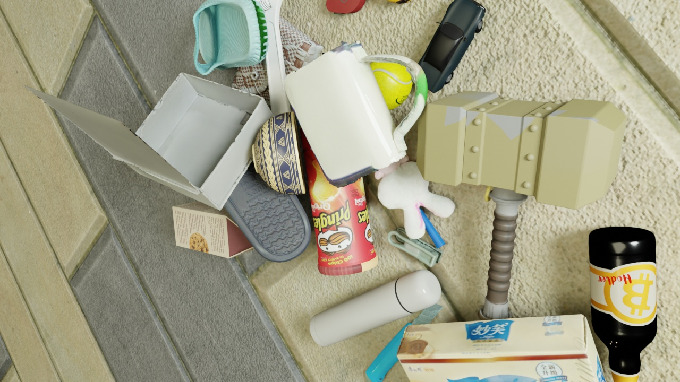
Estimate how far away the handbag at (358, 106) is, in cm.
55.8
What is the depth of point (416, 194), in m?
0.61
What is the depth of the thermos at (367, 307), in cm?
70.3
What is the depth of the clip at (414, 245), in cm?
65.8
